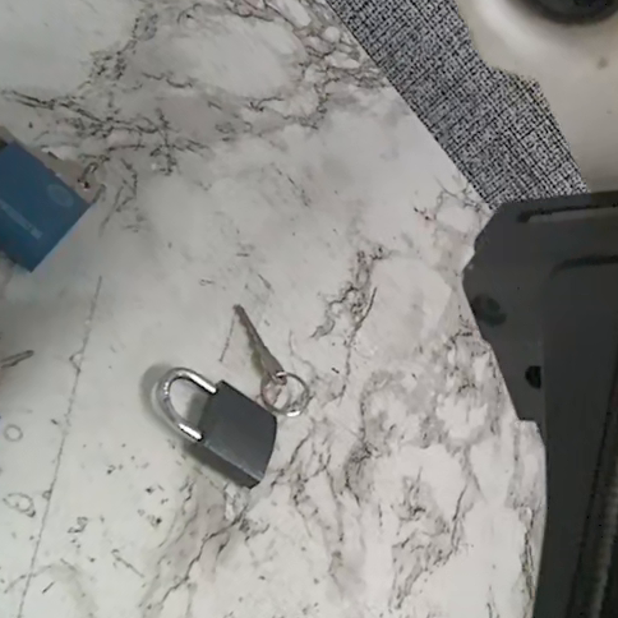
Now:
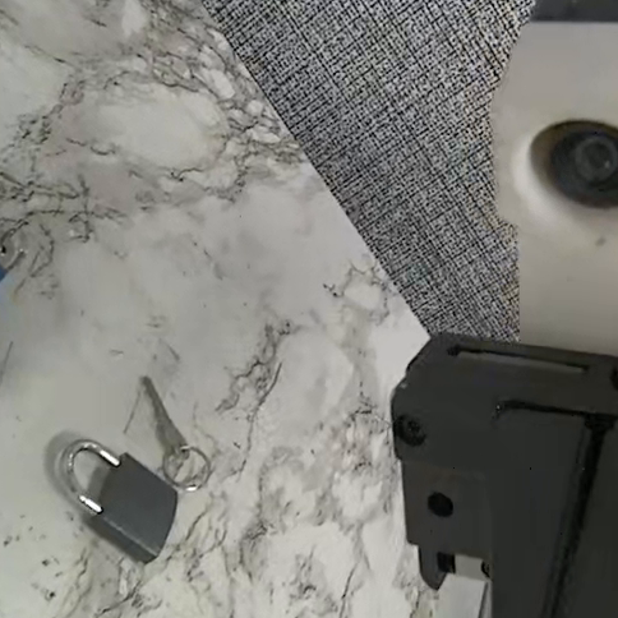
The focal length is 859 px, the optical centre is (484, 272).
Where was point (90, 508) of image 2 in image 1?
[189, 436]
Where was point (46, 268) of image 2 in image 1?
[130, 202]
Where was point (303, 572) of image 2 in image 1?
[411, 494]
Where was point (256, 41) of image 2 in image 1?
out of view
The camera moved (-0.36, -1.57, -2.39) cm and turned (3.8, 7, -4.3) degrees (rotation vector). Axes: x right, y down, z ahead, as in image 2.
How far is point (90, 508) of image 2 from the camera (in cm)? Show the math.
Same point in image 1: (189, 436)
Lens distortion: small, but non-square pixels can throw off triangulation
Estimated depth: about 32.1 cm
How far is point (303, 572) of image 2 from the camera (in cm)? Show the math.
Same point in image 1: (411, 494)
Lens distortion: small, but non-square pixels can throw off triangulation
Estimated depth: about 42.0 cm
